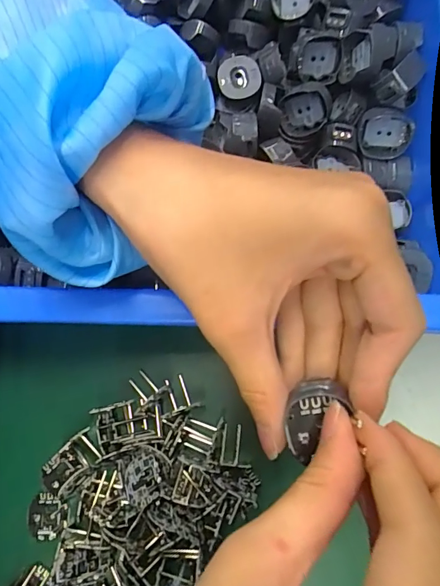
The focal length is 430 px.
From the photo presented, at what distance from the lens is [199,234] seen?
132 millimetres

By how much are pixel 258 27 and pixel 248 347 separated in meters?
0.211

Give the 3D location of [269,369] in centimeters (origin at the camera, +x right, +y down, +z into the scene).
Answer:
(1.7, 2.6, 14.7)

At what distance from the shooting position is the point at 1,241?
0.756 ft

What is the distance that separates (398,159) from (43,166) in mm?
199

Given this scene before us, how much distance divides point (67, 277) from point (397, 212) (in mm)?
183

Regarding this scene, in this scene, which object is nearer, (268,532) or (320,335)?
(268,532)

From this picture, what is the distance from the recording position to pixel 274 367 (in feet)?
0.484

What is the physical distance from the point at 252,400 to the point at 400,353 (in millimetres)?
52

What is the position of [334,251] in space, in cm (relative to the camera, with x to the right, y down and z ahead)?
(3.3, -1.2, 12.4)

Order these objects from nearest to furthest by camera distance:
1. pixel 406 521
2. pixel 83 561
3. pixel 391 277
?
pixel 406 521 < pixel 391 277 < pixel 83 561

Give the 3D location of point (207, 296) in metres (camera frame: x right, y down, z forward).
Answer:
(-0.004, 0.001, 0.135)

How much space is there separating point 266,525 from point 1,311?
0.142 m

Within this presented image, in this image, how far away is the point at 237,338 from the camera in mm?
141

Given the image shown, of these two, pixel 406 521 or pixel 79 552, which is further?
pixel 79 552

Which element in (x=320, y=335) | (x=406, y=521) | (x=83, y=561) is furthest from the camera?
(x=83, y=561)

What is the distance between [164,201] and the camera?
0.135 m

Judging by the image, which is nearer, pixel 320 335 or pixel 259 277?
pixel 259 277

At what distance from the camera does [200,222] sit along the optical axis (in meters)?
0.132

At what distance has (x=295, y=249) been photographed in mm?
127

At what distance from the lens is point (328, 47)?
23.8 centimetres

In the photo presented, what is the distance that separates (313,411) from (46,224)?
10.7 cm

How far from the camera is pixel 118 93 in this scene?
0.130 meters
